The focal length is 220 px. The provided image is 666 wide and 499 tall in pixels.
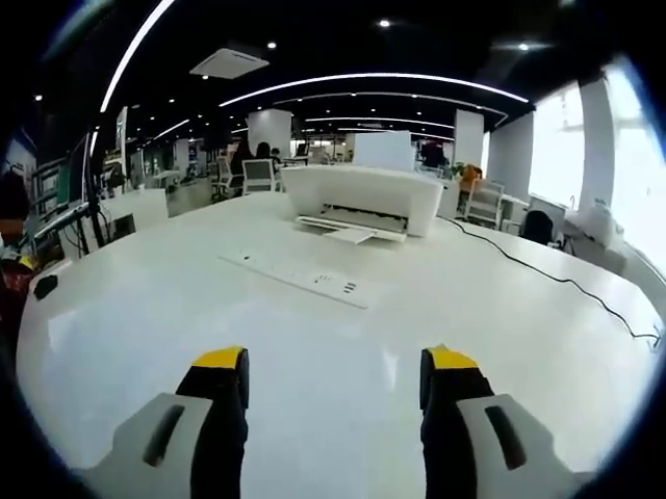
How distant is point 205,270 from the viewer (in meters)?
0.336

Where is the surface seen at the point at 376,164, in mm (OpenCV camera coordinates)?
(153, -318, 735)

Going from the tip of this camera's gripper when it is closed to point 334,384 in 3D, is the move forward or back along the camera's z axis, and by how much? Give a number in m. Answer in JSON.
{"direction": "forward", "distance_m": 0.044}

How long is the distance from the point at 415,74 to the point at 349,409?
4.168m

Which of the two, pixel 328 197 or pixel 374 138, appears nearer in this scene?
pixel 328 197

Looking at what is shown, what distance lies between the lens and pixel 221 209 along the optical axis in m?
0.716

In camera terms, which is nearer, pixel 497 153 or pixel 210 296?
pixel 210 296

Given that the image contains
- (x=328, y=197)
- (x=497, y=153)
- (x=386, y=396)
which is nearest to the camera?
(x=386, y=396)

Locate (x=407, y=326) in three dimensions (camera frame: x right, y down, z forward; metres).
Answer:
(0.088, 0.089, 0.242)

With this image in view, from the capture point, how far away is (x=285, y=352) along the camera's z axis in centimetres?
20.2

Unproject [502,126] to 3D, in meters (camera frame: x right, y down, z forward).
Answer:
(4.219, -3.178, 3.562)

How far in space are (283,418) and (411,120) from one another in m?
6.201

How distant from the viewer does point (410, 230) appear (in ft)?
1.714

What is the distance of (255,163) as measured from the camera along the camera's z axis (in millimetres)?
2699

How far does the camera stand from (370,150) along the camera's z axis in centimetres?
74.2

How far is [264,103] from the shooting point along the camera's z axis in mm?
4523

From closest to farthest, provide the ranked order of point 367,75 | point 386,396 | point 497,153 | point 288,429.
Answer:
1. point 288,429
2. point 386,396
3. point 367,75
4. point 497,153

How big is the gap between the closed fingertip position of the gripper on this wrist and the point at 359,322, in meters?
0.127

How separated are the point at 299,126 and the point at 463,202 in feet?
14.671

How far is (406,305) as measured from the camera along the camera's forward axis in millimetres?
281

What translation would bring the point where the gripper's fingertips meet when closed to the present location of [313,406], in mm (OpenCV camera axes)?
(-28, 72, 21)

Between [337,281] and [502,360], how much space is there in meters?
0.258

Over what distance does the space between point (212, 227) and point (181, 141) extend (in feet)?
18.039

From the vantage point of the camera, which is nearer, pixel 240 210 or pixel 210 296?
pixel 210 296

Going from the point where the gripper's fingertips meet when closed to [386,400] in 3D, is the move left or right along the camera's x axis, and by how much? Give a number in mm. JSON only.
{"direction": "right", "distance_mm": 35}

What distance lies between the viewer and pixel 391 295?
0.301 m

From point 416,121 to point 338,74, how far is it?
8.839ft
